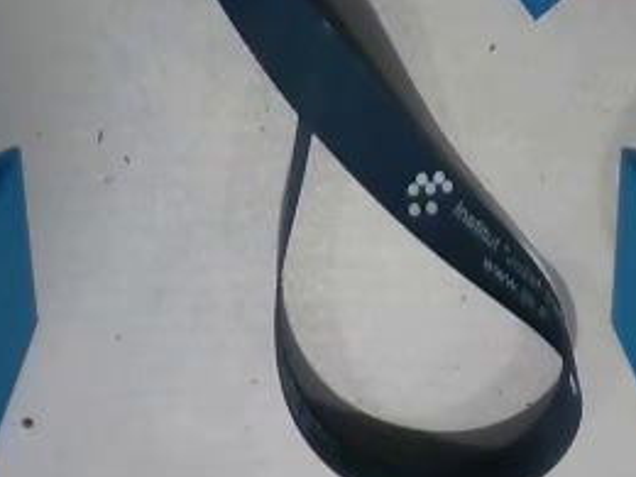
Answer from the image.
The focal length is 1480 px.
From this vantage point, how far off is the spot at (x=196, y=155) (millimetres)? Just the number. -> 385
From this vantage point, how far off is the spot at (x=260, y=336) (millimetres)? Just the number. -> 410
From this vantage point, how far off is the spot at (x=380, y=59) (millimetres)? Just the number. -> 373
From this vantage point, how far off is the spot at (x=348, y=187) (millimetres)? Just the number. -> 388
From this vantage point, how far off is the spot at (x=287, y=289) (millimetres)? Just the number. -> 403
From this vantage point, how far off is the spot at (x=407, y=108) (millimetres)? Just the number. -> 376
